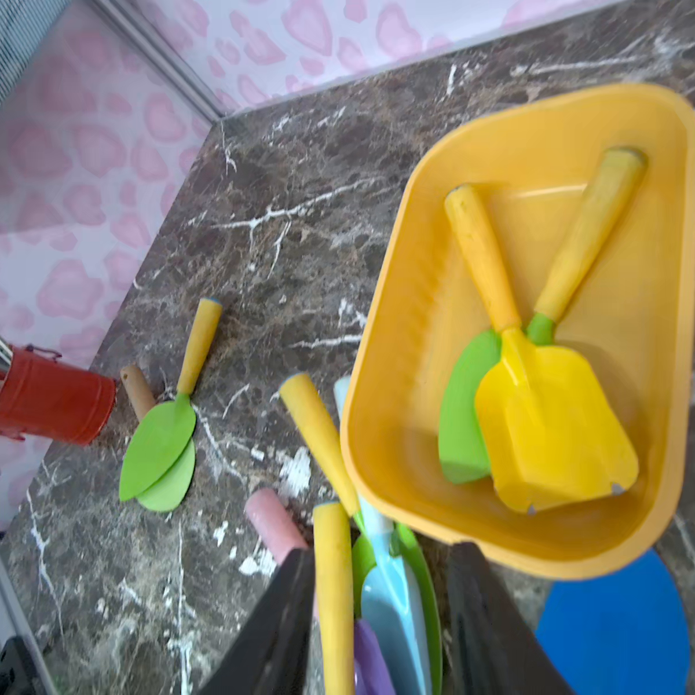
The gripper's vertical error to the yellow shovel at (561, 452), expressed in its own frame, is 52 mm down.
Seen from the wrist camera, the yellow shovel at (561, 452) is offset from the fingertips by 100 mm to the right.
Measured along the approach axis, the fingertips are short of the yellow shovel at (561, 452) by 102 mm.
